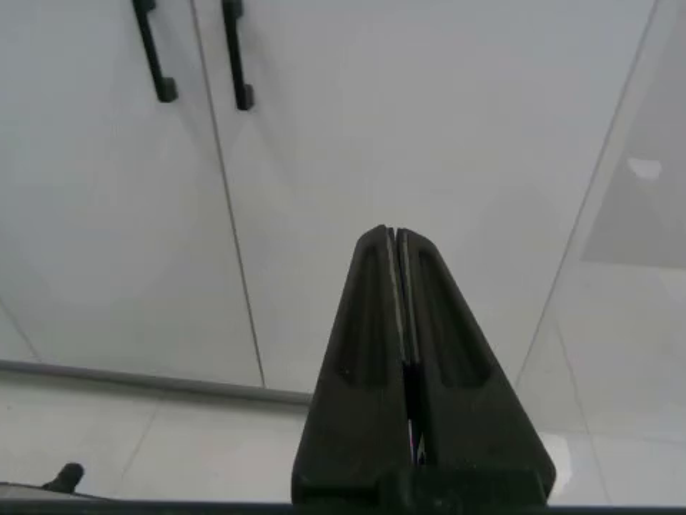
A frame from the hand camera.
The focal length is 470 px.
Pixel x=205, y=405 or pixel x=516, y=339, farther from camera? Pixel x=205, y=405
I want to know how far pixel x=146, y=126 is from the camera. Around 49.5 cm
Estimate the camera's range to pixel x=560, y=448. Around 77.8 cm
